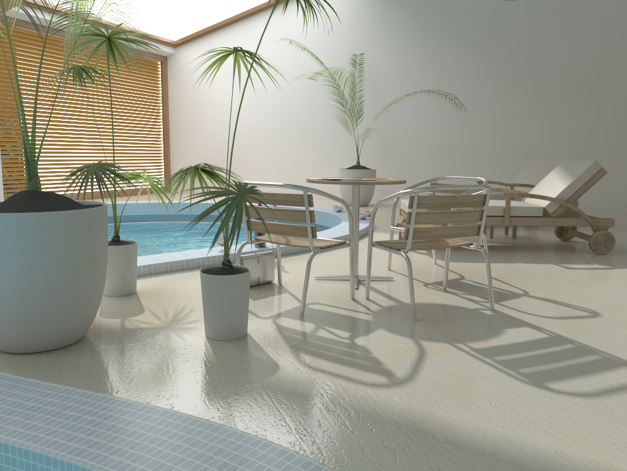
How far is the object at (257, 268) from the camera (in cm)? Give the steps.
Opposite edges: (256, 252), (256, 285)
Physical span ≈ 22.3 cm
Span in pixels = 285 - 252 = 33 px
Focal length ≈ 540 px
Distance = focal length · physical span / span in pixels = 540 · 22.3 / 33 = 364.9 cm
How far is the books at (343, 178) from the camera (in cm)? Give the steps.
Opposite edges: (321, 179), (361, 178)
Physical span ≈ 27.9 cm
Span in pixels = √((361 - 321)² + (179 - 178)²) = 40 px
Distance = focal length · physical span / span in pixels = 540 · 27.9 / 40 = 376.6 cm
